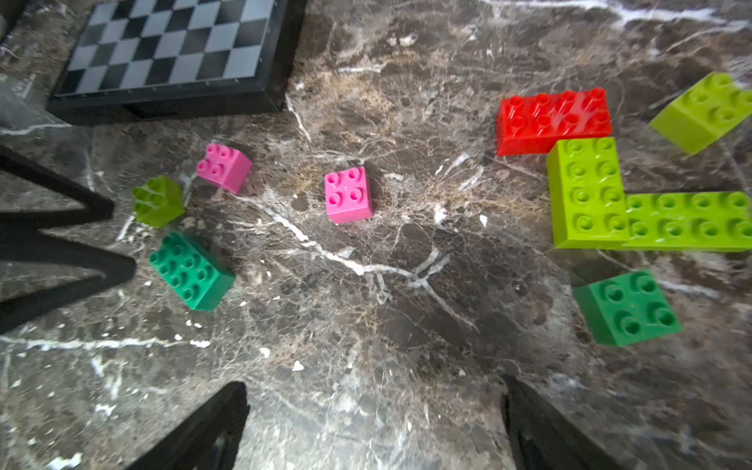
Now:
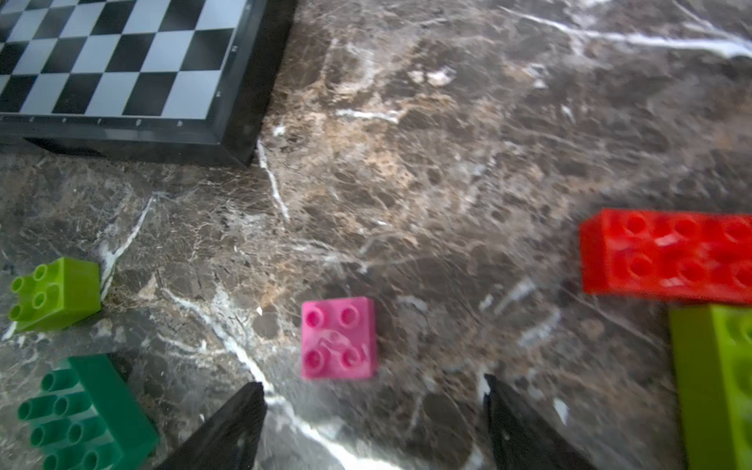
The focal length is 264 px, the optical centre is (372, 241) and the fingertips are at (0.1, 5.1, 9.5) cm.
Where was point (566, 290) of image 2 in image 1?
[487, 156]
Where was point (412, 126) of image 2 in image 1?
[390, 73]
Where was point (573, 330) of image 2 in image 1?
[491, 177]
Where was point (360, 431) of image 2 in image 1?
[364, 251]
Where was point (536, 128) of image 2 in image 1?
[470, 65]
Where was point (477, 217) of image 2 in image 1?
[433, 122]
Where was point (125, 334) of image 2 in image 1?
[204, 223]
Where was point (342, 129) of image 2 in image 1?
[343, 80]
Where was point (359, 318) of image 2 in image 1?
[360, 174]
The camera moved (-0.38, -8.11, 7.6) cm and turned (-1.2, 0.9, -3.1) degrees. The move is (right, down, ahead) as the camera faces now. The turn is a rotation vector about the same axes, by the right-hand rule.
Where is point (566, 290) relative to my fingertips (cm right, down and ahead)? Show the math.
Same point in image 1: (487, 156)
Lens distortion: small, but non-square pixels can throw off triangulation
Depth by eye ≈ 12.4 cm
Right of the camera ≈ 9.1 cm
Down from the camera ≈ 2.1 cm
Offset = (right, down, depth) − fingertips = (9.1, 2.1, 12.4) − (0.1, 5.1, 9.5) = (9.0, -3.0, 2.9) cm
Would closing now pinch that exact spot? no
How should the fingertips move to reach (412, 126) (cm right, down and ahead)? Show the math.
Same point in image 1: (390, 73)
Lens distortion: small, but non-square pixels can throw off triangulation
Depth by eye ≈ 16.1 cm
Right of the camera ≈ 2.5 cm
Down from the camera ≈ -6.6 cm
Offset = (right, down, depth) − fingertips = (2.5, -6.6, 16.1) − (0.1, 5.1, 9.5) = (2.4, -11.7, 6.6) cm
Would closing now pinch that exact spot? no
